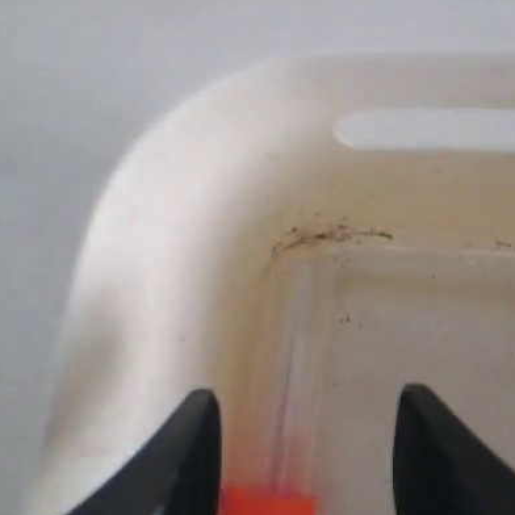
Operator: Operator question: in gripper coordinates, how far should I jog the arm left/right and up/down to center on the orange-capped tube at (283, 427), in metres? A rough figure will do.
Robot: left 0.01 m and down 0.08 m
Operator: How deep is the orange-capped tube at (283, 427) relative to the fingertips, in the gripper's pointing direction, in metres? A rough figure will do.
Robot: 0.12 m
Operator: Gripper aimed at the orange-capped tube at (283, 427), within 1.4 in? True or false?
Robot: false
